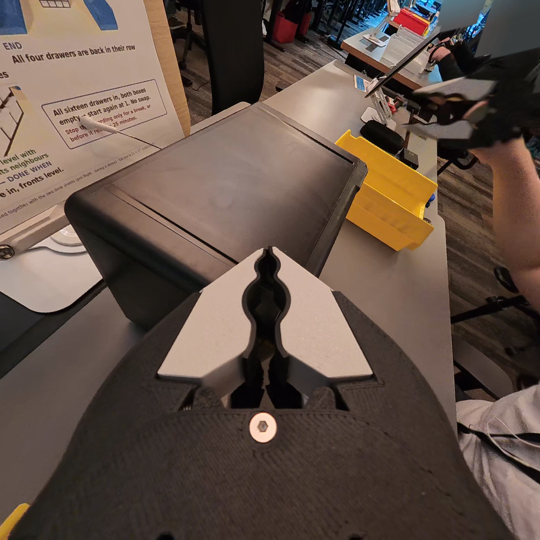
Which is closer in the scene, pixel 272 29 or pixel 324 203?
pixel 324 203

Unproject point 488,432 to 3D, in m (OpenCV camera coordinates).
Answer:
(0.377, 0.281, 0.391)

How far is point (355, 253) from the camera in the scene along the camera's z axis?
0.51 meters

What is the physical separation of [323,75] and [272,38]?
3.40 metres

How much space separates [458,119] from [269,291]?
449mm

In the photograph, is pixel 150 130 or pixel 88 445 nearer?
pixel 88 445

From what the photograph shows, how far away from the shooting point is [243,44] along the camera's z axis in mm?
851

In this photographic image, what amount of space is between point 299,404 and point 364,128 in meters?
1.07

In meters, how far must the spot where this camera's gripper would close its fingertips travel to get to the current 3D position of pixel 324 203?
0.09

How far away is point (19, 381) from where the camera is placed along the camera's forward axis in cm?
24.2

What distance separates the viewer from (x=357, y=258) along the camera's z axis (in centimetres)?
50.8

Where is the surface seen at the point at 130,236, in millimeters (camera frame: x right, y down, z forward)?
(-83, -20, 135)

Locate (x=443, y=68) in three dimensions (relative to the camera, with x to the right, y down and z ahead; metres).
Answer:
(1.155, -1.341, 1.510)

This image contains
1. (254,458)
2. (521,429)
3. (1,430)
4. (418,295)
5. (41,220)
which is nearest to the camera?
(254,458)

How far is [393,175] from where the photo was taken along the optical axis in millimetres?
623

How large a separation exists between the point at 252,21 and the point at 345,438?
50.60 inches

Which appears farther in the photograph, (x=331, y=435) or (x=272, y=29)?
(x=272, y=29)

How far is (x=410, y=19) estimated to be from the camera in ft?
8.39

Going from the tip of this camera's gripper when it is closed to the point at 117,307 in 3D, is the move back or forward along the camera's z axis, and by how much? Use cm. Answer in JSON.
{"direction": "forward", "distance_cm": 15.5}

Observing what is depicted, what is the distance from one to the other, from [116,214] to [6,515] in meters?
0.29

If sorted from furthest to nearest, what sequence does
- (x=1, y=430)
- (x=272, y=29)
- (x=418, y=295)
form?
1. (x=272, y=29)
2. (x=418, y=295)
3. (x=1, y=430)

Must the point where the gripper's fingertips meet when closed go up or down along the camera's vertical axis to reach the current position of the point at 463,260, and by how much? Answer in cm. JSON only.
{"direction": "up", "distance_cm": 7.0}

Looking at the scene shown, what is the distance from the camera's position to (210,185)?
0.574 feet

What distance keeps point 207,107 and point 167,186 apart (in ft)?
7.81

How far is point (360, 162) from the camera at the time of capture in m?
0.28

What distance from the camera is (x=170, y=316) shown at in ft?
0.28

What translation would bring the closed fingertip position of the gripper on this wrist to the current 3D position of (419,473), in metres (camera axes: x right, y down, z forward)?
(0.029, 0.053, -0.109)
